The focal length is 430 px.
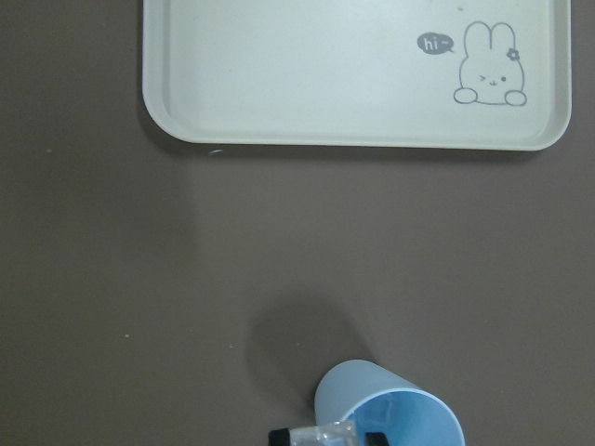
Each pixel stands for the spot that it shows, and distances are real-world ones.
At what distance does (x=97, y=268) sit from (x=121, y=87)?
117mm

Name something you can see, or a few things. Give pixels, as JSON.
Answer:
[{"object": "clear ice cube", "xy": [325, 433]}]

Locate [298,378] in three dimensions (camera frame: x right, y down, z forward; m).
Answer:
(0.001, 0.106, 0.298)

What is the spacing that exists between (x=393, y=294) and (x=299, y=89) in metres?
0.16

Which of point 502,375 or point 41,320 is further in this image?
point 502,375

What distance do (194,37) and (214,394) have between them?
0.780 ft

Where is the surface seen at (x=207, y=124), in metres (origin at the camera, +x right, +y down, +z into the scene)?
(-0.060, -0.067, 0.287)

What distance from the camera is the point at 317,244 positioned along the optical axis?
11.85 inches

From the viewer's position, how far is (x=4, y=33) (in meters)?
0.27

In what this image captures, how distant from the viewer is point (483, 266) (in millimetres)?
322

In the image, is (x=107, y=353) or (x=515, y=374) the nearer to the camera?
(x=107, y=353)

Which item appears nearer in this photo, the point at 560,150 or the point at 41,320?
the point at 41,320

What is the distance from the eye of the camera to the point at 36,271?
0.27m

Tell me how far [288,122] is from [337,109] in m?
0.04

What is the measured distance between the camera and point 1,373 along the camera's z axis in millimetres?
267

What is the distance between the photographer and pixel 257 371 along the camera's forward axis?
0.29 metres

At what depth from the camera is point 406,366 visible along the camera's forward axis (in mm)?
311

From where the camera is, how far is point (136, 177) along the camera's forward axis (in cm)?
28.1
